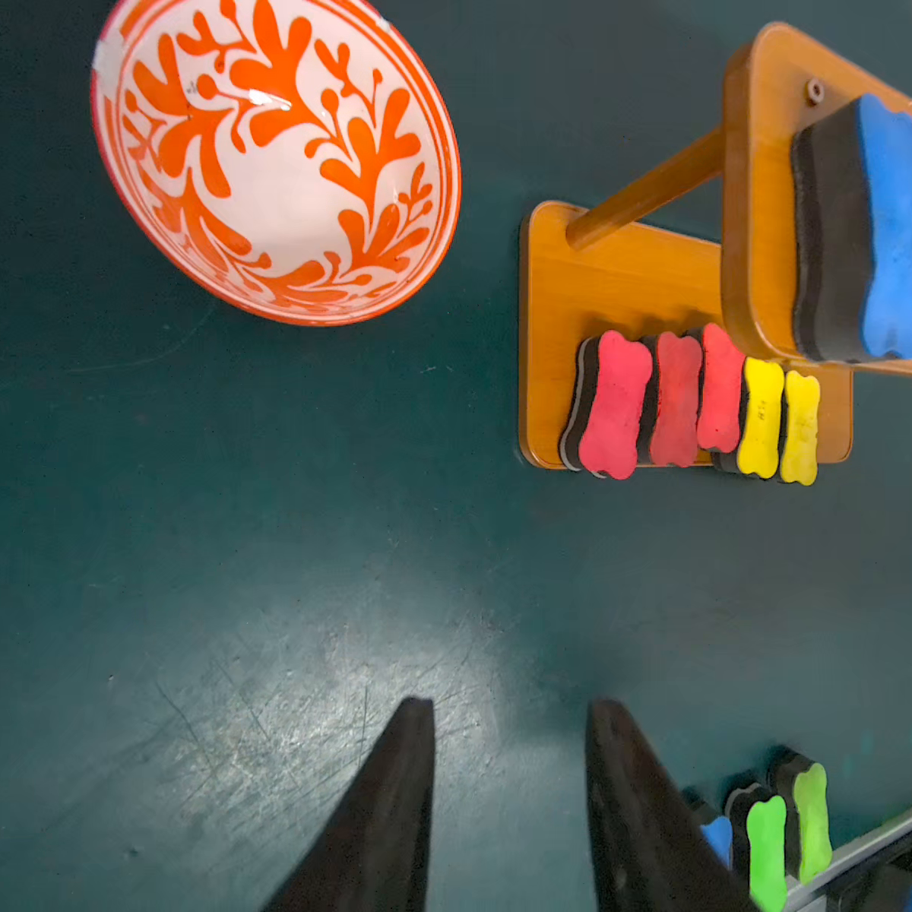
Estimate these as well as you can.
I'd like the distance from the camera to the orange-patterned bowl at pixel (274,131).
Roughly 20.5 centimetres.

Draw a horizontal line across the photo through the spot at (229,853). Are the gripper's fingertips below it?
No.

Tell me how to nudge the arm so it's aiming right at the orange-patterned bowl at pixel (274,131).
Roughly 9.5 centimetres left and 9.9 centimetres up.

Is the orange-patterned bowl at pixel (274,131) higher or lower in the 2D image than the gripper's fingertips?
In the 2D image, the orange-patterned bowl at pixel (274,131) appears higher than the gripper's fingertips.

